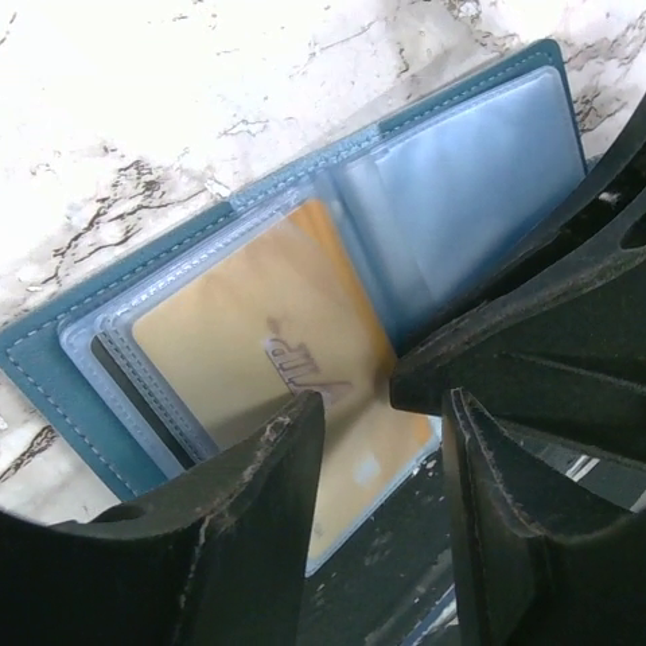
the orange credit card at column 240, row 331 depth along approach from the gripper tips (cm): 1
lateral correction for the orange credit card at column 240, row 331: left
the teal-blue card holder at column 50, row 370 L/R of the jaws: left
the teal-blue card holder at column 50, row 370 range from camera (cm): 12
